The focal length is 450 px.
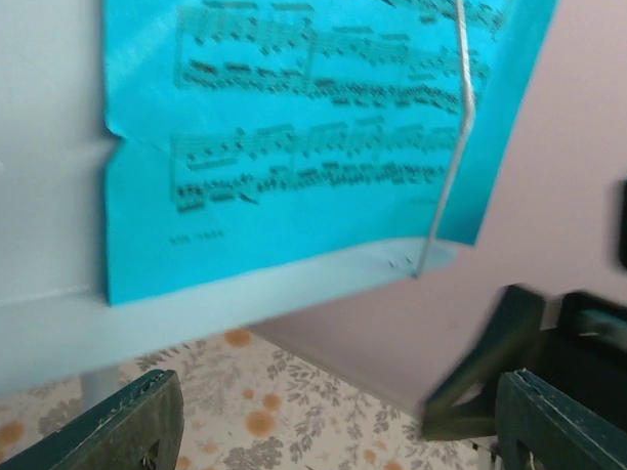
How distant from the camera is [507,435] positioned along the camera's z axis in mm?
87

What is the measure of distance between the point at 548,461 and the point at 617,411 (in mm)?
128

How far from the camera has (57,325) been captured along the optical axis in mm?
152

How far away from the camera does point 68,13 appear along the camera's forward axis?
0.399 ft

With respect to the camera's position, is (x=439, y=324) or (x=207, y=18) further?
(x=439, y=324)

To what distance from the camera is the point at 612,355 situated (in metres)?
0.174

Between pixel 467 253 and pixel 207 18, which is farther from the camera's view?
pixel 467 253

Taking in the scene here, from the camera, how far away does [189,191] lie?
0.164 meters

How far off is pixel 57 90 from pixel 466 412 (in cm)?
16.8

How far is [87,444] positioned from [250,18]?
0.135 m

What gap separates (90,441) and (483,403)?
142 millimetres

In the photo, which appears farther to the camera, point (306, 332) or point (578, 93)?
point (306, 332)

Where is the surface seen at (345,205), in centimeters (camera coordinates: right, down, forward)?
(1.7, -1.5, 22.4)

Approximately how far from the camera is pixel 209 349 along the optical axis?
0.738 metres

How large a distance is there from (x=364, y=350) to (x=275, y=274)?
1.999 ft

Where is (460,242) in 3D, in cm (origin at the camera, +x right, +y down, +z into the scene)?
(9.0, 0.4, 26.8)

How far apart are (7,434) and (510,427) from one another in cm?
66.1

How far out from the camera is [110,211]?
0.492ft

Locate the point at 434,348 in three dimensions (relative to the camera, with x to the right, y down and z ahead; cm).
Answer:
(19.8, 18.5, 71.3)

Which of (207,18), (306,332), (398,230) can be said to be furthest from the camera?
(306,332)

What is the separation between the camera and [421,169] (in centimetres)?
24.7

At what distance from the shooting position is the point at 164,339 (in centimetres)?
16.1

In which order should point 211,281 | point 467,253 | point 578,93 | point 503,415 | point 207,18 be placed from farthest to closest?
point 467,253, point 578,93, point 211,281, point 207,18, point 503,415
